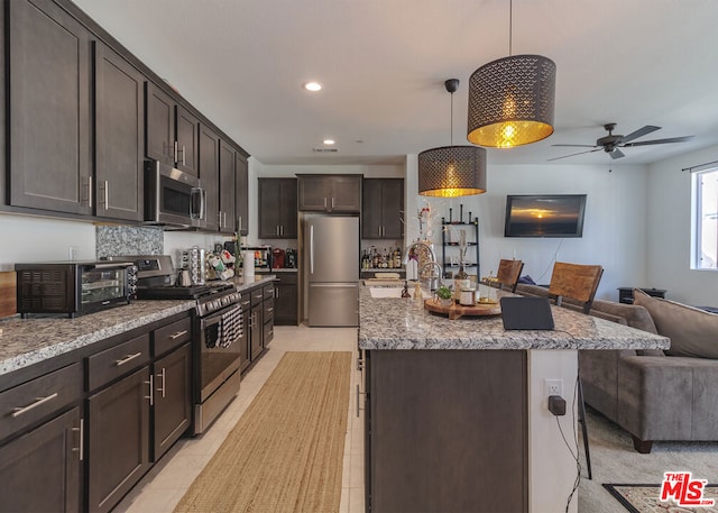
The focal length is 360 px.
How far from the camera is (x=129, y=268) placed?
7.07 feet

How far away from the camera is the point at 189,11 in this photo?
206 centimetres

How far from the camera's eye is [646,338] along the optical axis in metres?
1.32

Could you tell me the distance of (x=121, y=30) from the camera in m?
2.24

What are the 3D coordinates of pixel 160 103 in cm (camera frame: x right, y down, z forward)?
(-150, -115, 271)

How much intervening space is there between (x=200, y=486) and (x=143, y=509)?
261 mm

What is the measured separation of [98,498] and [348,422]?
4.96 feet

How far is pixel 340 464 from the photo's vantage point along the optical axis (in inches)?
82.7

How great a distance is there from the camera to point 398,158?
5.55 meters

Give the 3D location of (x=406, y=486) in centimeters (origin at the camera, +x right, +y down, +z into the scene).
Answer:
(18, 88, 138)

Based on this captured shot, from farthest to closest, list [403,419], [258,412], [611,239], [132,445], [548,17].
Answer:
[611,239], [258,412], [548,17], [132,445], [403,419]

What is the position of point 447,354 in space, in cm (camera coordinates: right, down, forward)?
(34, 38, 139)

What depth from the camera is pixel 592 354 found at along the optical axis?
2512 mm

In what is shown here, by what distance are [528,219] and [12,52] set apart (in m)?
5.98

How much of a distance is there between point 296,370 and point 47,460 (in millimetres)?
2479

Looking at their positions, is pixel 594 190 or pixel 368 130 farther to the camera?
pixel 594 190

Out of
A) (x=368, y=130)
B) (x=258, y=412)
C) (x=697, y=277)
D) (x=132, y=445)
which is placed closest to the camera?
(x=132, y=445)

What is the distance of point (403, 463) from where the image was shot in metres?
1.38

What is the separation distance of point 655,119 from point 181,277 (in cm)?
507

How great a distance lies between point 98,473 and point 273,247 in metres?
4.61

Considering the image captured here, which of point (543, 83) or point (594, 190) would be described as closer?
point (543, 83)

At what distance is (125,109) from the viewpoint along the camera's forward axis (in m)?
2.29

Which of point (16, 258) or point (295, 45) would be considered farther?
point (295, 45)
